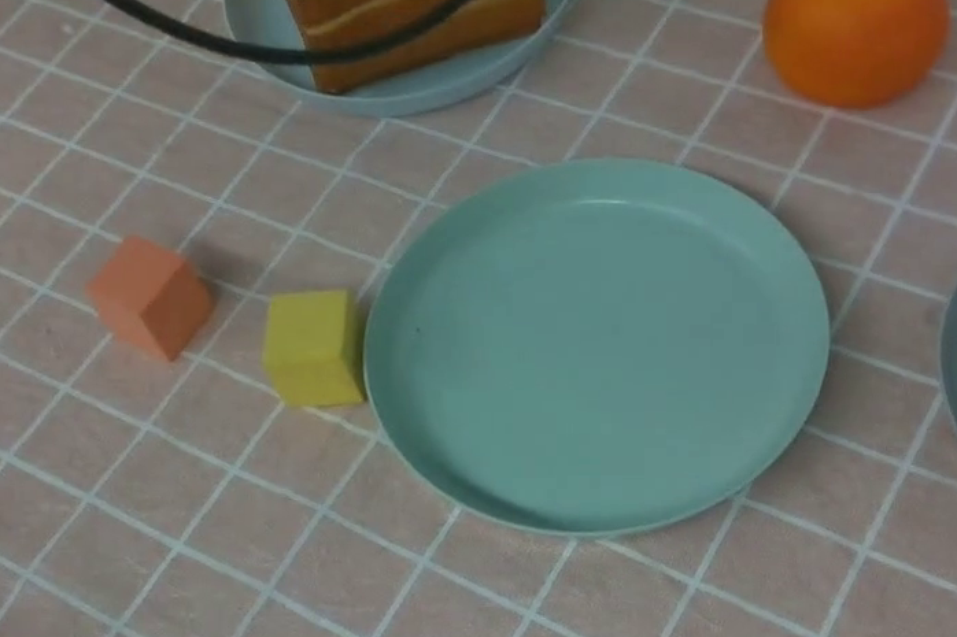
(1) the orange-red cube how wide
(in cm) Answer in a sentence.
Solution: In reality, the orange-red cube is 5 centimeters wide.
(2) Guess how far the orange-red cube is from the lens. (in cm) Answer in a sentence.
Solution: The orange-red cube lies at roughly 53 centimeters from the camera.
